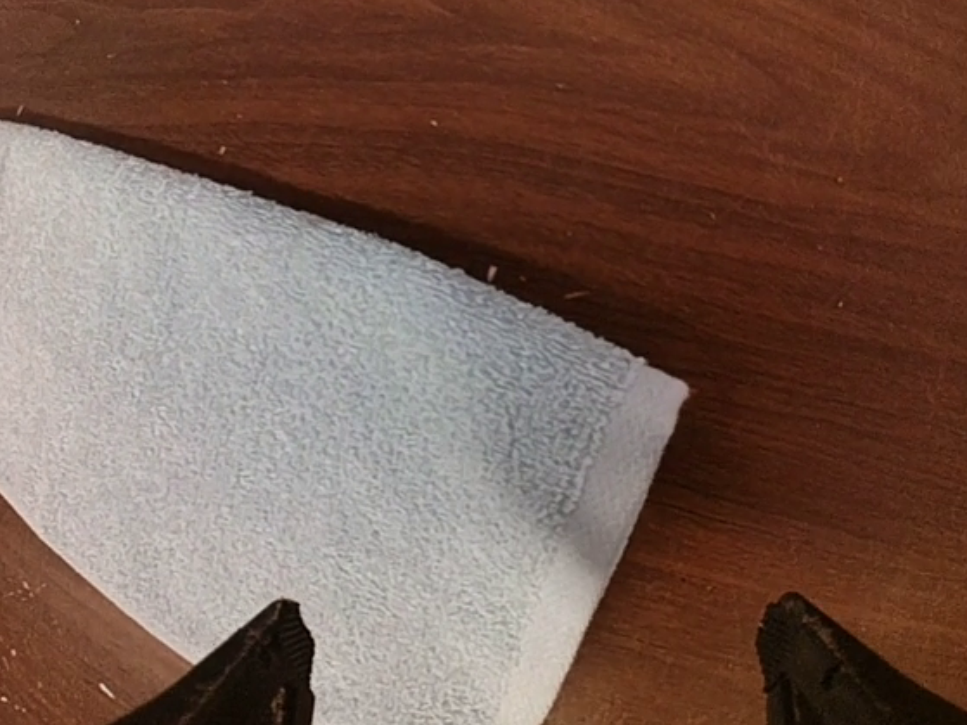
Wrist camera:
Does reaching the light-blue towel at (239, 404) mean moving the hand left or right?
=> left
distance from camera to the light-blue towel at (239, 404) in centimeters? Roughly is fine.
=> about 16 cm
